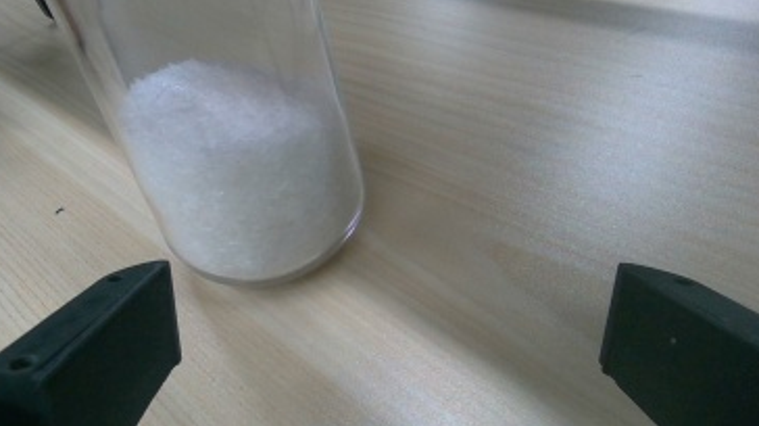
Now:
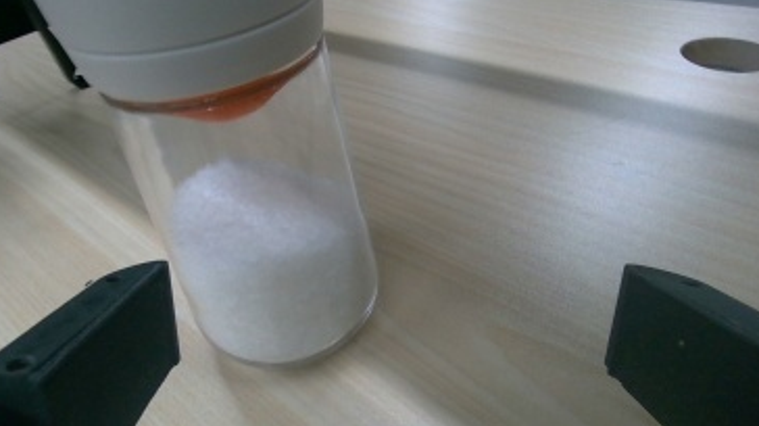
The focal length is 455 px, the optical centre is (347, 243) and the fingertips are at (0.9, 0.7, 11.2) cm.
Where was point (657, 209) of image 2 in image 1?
[682, 122]
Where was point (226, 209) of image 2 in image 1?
[184, 97]
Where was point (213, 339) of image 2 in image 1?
[180, 252]
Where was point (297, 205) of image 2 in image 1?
[266, 95]
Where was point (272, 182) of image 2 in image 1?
[239, 74]
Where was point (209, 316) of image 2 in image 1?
[172, 223]
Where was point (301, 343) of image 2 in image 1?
[276, 255]
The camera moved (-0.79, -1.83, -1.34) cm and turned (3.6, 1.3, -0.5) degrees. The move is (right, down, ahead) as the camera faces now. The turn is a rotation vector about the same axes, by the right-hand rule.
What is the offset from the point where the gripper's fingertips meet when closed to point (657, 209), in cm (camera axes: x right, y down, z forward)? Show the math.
Match in image 1: (682, 122)
Lens distortion: small
With the camera's turn undone = (682, 122) rotated by (-3.6, -1.3, 0.5) degrees = (663, 157)
Shift in y = 157 − 209 = -52 px
Pixels from centre = 157 − 243 = -86 px
Depth = (focal length × move down − pixels from centre × move ahead) / shift = (455 × (-1.83) − (-86) × (-1.34)) / (-52) = (-832.65 − 115.24) / (-52) = -947.89 / (-52) = 18.2 cm
Right of the camera = (x − centre x) × depth / focal length = (657 − 347) × 18.2 / 455 = 12.4 cm
Down from the camera = (y − centre y) × depth / focal length = (209 − 243) × 18.2 / 455 = -1.4 cm
Offset = (right, down, depth) − fingertips = (12.4, -1.4, 18.2) − (0.9, 0.7, 11.2) = (11.5, -2.1, 7.0) cm
Between the fingers? no
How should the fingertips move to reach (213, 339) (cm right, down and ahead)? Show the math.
Match in image 1: (180, 252)
Lens distortion: small
With the camera's turn undone = (180, 252) rotated by (-3.6, -1.3, 0.5) degrees = (167, 279)
Shift in y = 279 − 339 = -60 px
Pixels from centre = 279 − 243 = 36 px
Depth = (focal length × move down − pixels from centre × move ahead) / shift = (455 × (-1.83) − 36 × (-1.34)) / (-60) = (-832.65 − (-48.24)) / (-60) = -784.41 / (-60) = 13.1 cm
Right of the camera = (x − centre x) × depth / focal length = (213 − 347) × 13.1 / 455 = -3.9 cm
Down from the camera = (y − centre y) × depth / focal length = (339 − 243) × 13.1 / 455 = 2.8 cm
Offset = (right, down, depth) − fingertips = (-3.9, 2.8, 13.1) − (0.9, 0.7, 11.2) = (-4.8, 2.1, 1.9) cm
Between the fingers? no
